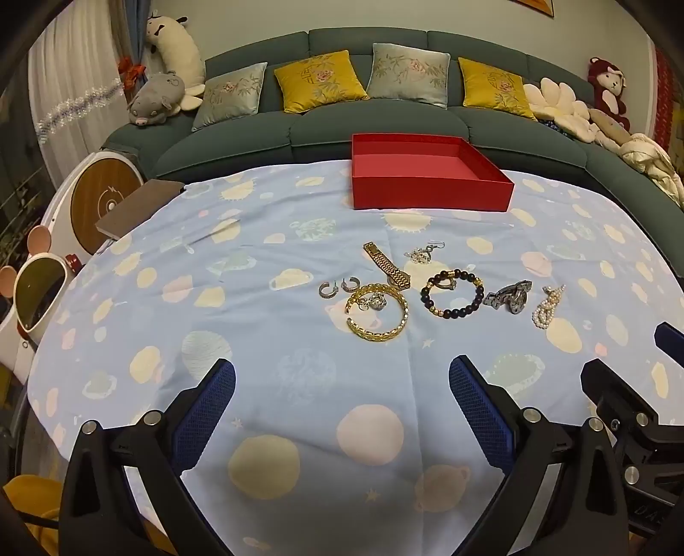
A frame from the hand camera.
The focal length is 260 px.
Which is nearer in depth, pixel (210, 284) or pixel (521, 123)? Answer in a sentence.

Of pixel (210, 284) and pixel (521, 123), the lower depth value goes to pixel (210, 284).

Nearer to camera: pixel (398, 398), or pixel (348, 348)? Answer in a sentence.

Pixel (398, 398) and pixel (348, 348) differ in depth, and the closer of them is pixel (398, 398).

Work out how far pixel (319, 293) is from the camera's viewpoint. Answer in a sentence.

In this image, the depth of pixel (319, 293) is roughly 25.8 centimetres.

